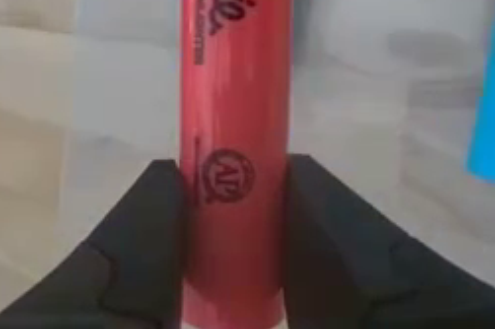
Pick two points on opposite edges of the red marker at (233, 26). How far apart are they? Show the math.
Physical span: about 1.6 cm
Endpoints: (180, 25), (291, 28)
Span in pixels = sqrt((291 - 180)^2 + (28 - 25)^2) = 111 px
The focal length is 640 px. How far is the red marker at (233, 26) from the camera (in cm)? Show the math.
Depth = focal length * physical span / span in pixels = 640 * 1.6 / 111 = 9.2 cm
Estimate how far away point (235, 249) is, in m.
0.093
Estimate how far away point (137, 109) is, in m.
0.280
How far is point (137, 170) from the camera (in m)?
0.286
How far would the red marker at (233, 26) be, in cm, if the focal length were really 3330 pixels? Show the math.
Depth = focal length * physical span / span in pixels = 3330 * 1.6 / 111 = 48.0 cm
